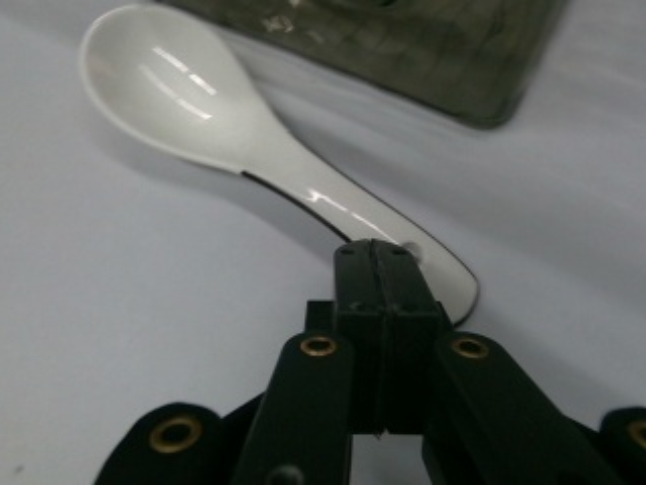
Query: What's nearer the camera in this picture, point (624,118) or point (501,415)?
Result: Point (501,415)
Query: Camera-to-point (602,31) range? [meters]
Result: About 0.141m
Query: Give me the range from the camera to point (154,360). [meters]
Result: About 0.111m
